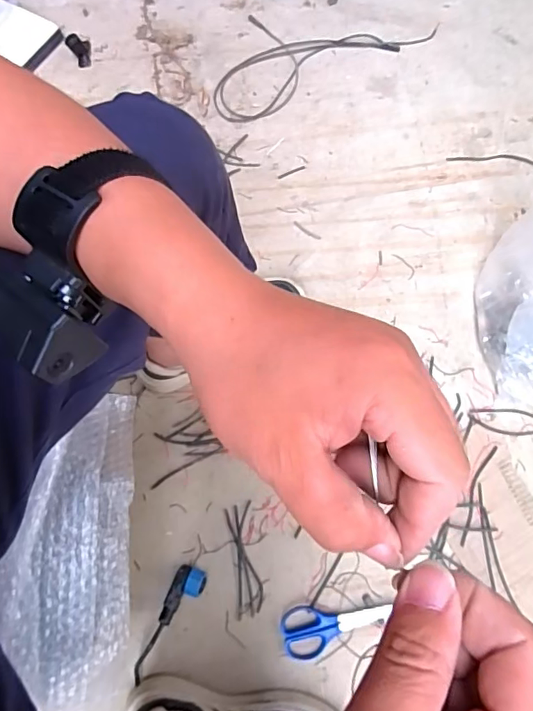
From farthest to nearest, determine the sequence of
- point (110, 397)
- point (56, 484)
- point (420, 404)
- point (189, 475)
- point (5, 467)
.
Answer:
point (189, 475) > point (110, 397) > point (56, 484) > point (5, 467) > point (420, 404)

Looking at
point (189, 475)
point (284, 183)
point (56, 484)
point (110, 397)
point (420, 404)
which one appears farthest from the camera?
point (284, 183)

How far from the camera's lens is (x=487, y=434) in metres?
0.731

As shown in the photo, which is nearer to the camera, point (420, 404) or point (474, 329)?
point (420, 404)

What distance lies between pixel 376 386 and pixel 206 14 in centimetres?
103.5

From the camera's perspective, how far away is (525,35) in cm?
85.4

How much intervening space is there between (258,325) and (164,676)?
0.681 metres

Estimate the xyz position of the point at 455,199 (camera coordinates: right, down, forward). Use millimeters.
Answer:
(328, -278, 802)

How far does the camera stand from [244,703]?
67.6cm

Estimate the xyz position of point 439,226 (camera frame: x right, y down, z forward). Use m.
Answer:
(0.295, -0.227, 0.794)

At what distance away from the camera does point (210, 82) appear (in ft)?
2.812

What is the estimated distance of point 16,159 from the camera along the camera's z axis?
21.1 centimetres

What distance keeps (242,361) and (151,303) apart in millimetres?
47

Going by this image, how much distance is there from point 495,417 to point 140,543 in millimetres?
541

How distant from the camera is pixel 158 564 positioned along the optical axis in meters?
0.724

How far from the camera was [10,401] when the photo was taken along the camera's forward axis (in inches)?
14.36

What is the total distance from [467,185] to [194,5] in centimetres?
66.0

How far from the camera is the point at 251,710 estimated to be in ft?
2.166

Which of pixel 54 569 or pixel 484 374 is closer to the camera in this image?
pixel 54 569

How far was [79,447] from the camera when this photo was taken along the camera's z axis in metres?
0.542

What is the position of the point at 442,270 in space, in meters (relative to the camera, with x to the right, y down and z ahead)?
(0.290, -0.147, 0.778)

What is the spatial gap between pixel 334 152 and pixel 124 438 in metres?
0.588
